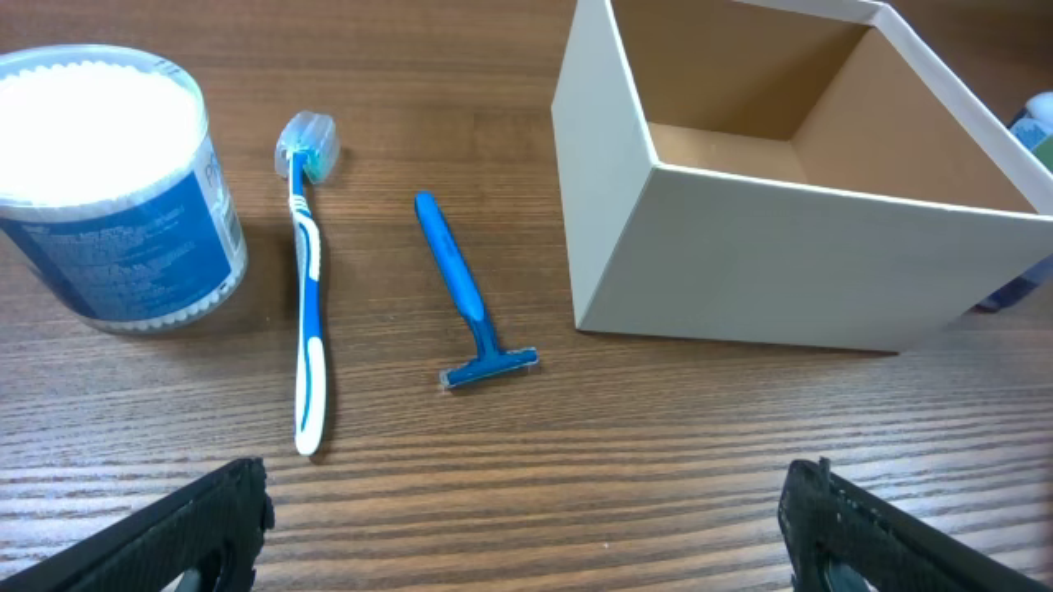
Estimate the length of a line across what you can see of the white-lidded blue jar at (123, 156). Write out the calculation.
Physical span ≈ 10.8 cm
Edge pixels: (123, 48), (123, 331)
Span in pixels = 331 − 48 = 283 px
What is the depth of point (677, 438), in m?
0.236
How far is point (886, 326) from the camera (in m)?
0.272
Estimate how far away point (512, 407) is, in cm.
23.1
